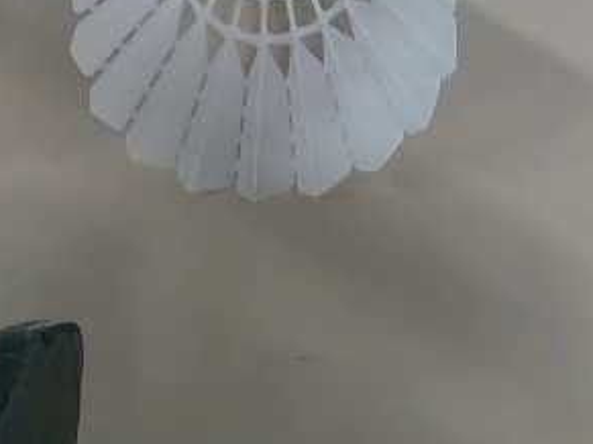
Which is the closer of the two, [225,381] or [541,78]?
[225,381]

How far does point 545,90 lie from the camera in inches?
6.77

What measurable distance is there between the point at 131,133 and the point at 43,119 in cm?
1.7

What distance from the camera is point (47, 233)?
0.14 m

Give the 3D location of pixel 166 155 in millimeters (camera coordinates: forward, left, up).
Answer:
(157, 26, 13)

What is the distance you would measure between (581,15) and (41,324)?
0.15 metres

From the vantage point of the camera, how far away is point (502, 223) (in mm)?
154

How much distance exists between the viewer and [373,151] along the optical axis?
0.16 meters

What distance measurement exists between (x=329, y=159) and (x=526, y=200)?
0.129 feet

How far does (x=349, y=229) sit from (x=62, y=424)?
77mm

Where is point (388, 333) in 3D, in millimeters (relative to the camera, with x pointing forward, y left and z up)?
(139, -16, -19)

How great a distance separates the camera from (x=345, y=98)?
16.5 cm

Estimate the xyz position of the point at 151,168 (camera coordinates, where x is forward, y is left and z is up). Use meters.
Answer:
(0.155, 0.028, 0.010)

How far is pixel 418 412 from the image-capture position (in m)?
0.13

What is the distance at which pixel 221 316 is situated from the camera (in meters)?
0.14

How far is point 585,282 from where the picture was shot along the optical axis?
147 mm

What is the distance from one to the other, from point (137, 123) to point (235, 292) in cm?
4.2

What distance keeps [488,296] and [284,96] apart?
5.7 centimetres

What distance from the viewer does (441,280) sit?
0.15m
